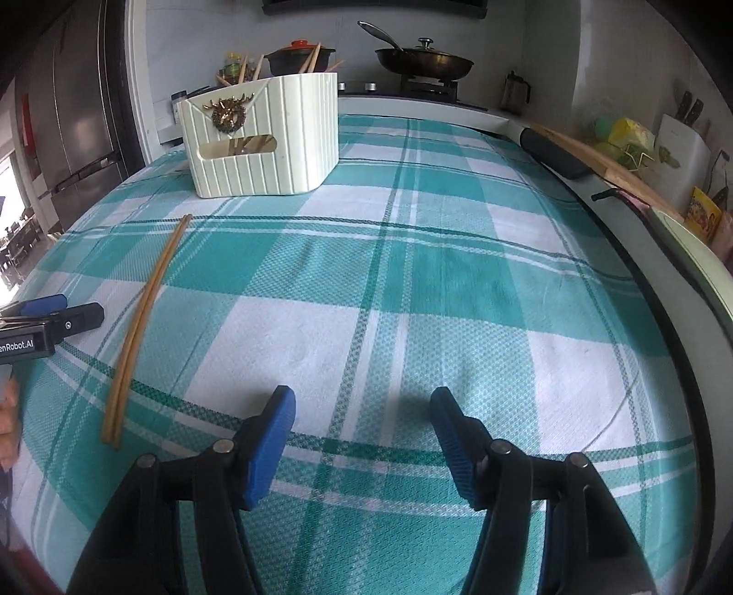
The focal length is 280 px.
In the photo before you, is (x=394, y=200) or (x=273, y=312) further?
(x=394, y=200)

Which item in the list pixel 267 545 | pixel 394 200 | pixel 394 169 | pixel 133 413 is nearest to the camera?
pixel 267 545

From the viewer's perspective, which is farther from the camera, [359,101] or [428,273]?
[359,101]

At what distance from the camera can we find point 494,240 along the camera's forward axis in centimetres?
21.1

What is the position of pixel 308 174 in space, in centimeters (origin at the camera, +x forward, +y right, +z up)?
(25.1, -5.2, 14.1)

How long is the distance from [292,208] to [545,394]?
246mm

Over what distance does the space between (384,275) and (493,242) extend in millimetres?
105

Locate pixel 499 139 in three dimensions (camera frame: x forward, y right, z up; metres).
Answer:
(0.523, 0.335, 0.430)

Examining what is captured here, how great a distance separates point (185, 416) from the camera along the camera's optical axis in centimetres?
11.3

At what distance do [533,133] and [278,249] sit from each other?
54.7cm

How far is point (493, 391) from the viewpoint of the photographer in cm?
12.6

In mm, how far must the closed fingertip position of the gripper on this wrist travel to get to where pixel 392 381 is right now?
15

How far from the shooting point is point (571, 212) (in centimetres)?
27.5

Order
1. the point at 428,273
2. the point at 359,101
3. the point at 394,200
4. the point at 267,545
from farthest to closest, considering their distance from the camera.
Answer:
the point at 359,101 > the point at 394,200 > the point at 428,273 > the point at 267,545

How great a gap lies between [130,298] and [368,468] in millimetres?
210

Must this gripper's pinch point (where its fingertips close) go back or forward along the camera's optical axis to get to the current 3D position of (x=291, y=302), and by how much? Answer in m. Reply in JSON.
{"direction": "forward", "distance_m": 0.035}

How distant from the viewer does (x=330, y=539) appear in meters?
0.083

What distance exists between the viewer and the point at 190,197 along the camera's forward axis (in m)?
0.281

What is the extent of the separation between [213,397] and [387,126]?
602 millimetres

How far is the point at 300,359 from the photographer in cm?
13.9

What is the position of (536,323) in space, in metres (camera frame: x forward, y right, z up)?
(0.153, 0.110, -0.005)

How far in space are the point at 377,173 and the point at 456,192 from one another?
94mm

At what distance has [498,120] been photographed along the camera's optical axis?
1.680 feet

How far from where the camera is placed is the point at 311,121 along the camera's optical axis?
213mm

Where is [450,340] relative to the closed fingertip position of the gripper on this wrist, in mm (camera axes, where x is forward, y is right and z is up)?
(17, 47, 24)

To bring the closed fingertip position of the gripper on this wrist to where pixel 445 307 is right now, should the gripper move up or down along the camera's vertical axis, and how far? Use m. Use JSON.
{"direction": "up", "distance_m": 0.042}

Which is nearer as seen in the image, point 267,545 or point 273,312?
point 267,545
